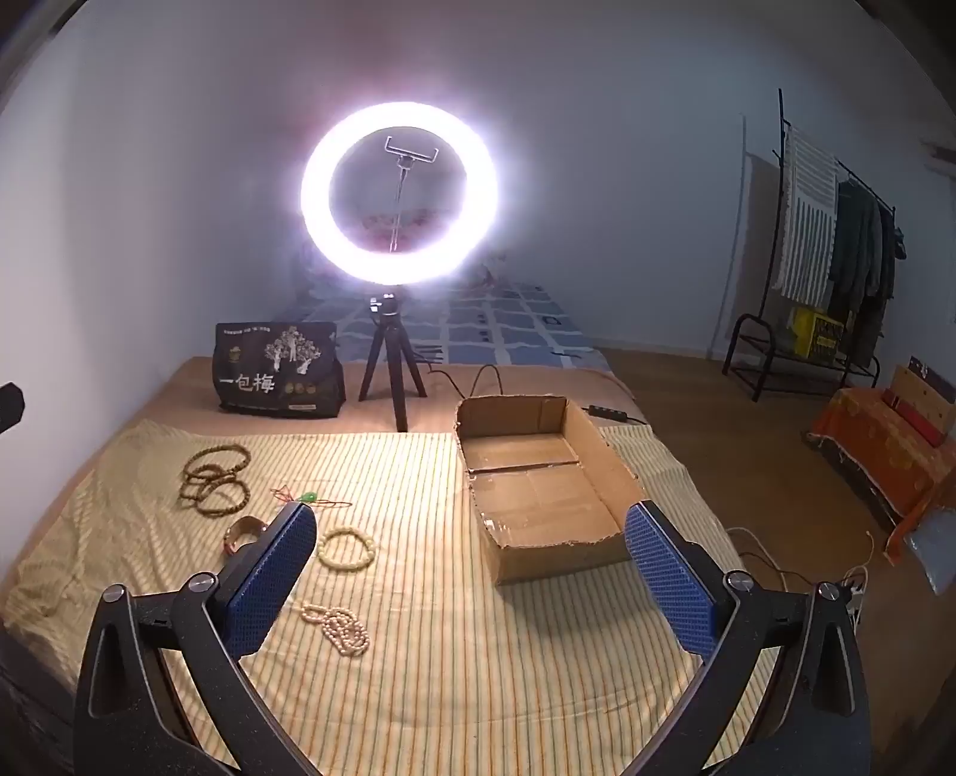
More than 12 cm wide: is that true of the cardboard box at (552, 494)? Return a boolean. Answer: true
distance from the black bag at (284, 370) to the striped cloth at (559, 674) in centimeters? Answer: approximately 55.6 cm
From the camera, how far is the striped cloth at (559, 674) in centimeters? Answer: approximately 23.5 cm
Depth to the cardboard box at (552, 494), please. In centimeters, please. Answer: approximately 43.0 cm
